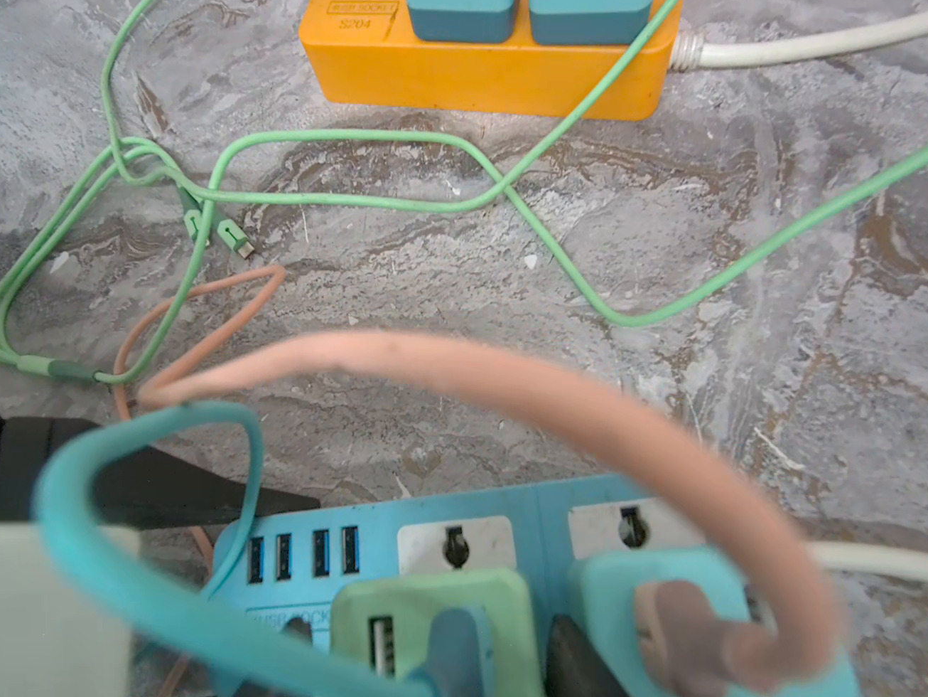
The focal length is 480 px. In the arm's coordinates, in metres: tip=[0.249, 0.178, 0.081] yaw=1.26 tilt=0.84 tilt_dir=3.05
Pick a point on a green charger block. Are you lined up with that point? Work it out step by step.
Green charger block: pixel (414, 599)
Where the gripper would land if lowered vertically: (435, 644)
Error right in the picture ≈ -0.002 m
Error up in the picture ≈ 0.008 m
Picture right, in the arm's axes = (cos(yaw), sin(yaw)) = (cos(1.26), sin(1.26)) = (0.306, 0.952)
Picture up, in the arm's axes = (-sin(yaw), cos(yaw)) = (-0.952, 0.306)
Move = error right × picture right + error up × picture up = -0.002 × (0.306, 0.952) + 0.008 × (-0.952, 0.306) = (-0.008, 0.001) m
New position = tip + move = (0.249, 0.178) + (-0.008, 0.001) = (0.241, 0.179) m
Length of the move = √((-0.008)² + 0.001²) = 0.008 m
Lined up (within 0.02 m)? 0.008 < 0.02, so yes
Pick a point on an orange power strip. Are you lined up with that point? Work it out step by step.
Orange power strip: pixel (367, 53)
Where the gripper would land if lowered vertically: (435, 644)
Error right in the picture ≈ -0.041 m
Error up in the picture ≈ 0.209 m
Picture right, in the arm's axes = (cos(yaw), sin(yaw)) = (cos(1.26), sin(1.26)) = (0.306, 0.952)
Picture up, in the arm's axes = (-sin(yaw), cos(yaw)) = (-0.952, 0.306)
Move = error right × picture right + error up × picture up = -0.041 × (0.306, 0.952) + 0.209 × (-0.952, 0.306) = (-0.212, 0.025) m
New position = tip + move = (0.249, 0.178) + (-0.212, 0.025) = (0.037, 0.203) m
Length of the move = √((-0.212)² + 0.025²) = 0.213 m
Lined up (within 0.02 m)? 0.213 ≥ 0.02, so no
